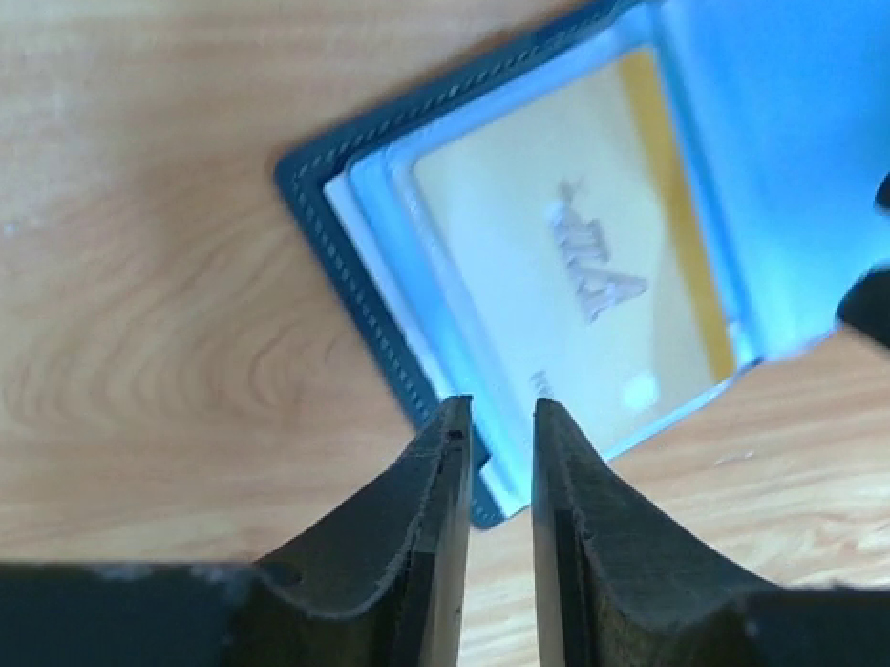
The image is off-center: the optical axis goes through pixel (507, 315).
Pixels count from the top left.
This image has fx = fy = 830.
where is the yellowish credit card relative to the camera? answer as x, y, z in centimetres, using x right, y down, z forward.
(1.0, -2.6, 17.0)

